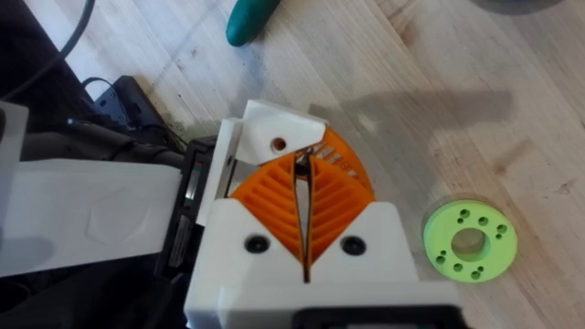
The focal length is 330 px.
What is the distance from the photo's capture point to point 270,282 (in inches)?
4.03

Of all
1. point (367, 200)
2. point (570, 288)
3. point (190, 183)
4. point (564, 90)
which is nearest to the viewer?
point (367, 200)

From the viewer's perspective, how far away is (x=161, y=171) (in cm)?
20.6

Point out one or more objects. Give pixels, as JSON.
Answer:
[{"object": "thin screw", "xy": [299, 163]}]

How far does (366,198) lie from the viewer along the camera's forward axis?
0.14 meters

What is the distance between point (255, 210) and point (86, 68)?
432 mm

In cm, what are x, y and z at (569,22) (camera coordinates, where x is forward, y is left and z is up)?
(31.6, -25.8, 13.0)

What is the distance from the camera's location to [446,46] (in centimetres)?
34.2

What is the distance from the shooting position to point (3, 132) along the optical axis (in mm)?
136

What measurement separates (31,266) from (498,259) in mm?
387

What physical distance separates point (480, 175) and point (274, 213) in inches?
11.78

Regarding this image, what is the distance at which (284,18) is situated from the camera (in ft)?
1.23

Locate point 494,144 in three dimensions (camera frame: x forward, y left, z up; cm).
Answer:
(34.6, -20.6, 1.6)

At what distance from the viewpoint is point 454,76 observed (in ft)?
1.13

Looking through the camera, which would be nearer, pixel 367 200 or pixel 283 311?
pixel 283 311

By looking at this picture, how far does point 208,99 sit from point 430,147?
0.26m

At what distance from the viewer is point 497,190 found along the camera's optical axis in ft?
1.16

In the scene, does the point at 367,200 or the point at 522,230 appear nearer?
the point at 367,200
